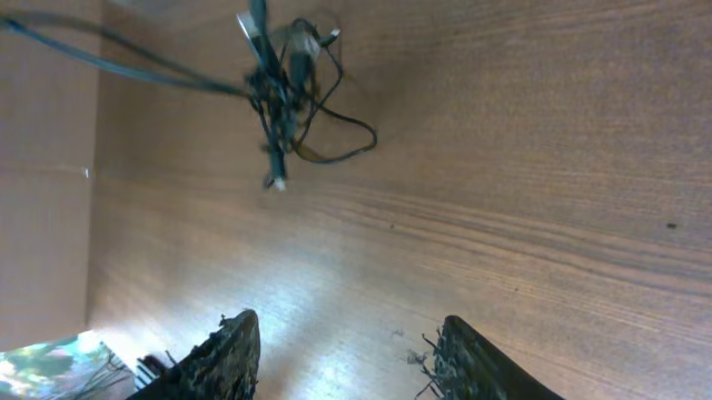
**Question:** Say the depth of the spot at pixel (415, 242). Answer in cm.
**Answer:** about 33.4 cm

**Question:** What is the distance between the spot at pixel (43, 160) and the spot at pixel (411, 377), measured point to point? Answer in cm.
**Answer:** about 91.1 cm

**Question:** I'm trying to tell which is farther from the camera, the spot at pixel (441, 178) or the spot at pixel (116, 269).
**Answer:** the spot at pixel (116, 269)

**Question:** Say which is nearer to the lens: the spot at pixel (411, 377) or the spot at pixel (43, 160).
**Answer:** the spot at pixel (411, 377)

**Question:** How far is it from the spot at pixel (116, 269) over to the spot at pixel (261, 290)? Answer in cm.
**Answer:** about 49.2 cm

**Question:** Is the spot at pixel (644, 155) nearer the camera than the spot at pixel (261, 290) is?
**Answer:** yes

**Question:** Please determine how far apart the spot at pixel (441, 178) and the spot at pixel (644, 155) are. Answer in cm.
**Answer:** about 14.2 cm

